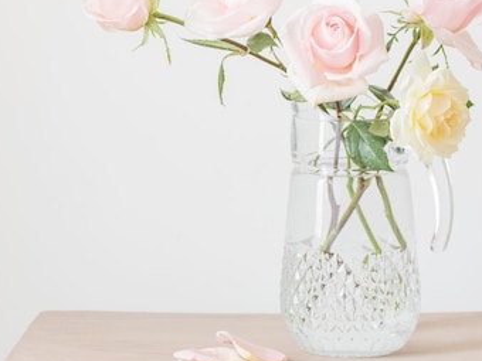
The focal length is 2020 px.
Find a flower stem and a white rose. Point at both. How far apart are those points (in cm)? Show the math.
Flower stem: at (226, 41), depth ≈ 174.2 cm
White rose: at (431, 111), depth ≈ 165.9 cm
Gap across the image ≈ 17.9 cm
Depth gap = 174.2 - 165.9 = 8.3 cm
Total distance = √(gap across the image² + depth gap²) = √(17.9² + 8.3²) = 19.7 cm
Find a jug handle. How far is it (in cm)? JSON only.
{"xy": [441, 204], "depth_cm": 202.3}
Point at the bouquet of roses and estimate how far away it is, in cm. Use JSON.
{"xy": [333, 47], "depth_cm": 166.4}
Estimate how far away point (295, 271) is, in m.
1.784
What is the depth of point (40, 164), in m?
2.103
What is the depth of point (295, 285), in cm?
178.2
